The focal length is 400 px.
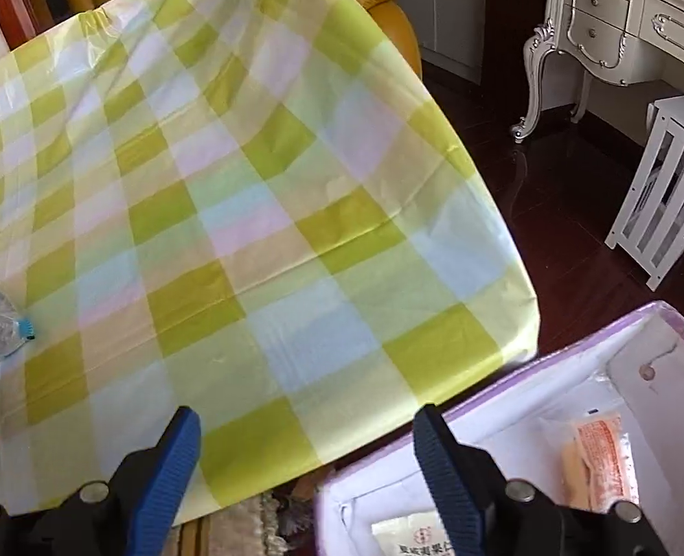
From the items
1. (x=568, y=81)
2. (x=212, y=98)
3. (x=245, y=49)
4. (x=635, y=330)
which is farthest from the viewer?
(x=568, y=81)

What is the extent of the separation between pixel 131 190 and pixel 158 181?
28mm

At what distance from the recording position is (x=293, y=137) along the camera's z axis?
30.6cm

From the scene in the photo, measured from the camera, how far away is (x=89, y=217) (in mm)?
310

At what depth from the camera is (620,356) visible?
0.298m

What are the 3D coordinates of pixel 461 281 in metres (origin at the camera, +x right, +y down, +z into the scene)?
(0.072, 0.001, 0.232)

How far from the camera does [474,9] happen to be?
1.412 meters

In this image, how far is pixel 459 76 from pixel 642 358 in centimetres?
187.1

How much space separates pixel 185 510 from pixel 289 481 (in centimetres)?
5.7

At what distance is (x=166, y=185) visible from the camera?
0.318 meters

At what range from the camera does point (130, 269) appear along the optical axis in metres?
0.262

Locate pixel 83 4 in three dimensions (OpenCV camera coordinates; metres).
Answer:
(-0.819, -0.948, 0.886)

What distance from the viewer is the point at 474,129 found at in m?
1.454

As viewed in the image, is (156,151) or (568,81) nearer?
(156,151)

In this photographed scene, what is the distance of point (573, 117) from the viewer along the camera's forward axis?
146.5 centimetres

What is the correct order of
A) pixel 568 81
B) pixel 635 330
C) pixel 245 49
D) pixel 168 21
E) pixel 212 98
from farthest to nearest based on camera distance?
pixel 568 81 > pixel 168 21 > pixel 212 98 > pixel 245 49 > pixel 635 330

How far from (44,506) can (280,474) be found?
0.483ft

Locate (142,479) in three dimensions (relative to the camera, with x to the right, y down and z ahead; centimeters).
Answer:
(-4.4, 4.4, 7.2)

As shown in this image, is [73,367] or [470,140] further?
[470,140]

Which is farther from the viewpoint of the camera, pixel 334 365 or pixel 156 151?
pixel 156 151

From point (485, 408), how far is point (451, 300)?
0.073m

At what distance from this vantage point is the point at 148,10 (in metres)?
0.429

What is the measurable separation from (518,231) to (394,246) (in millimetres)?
984
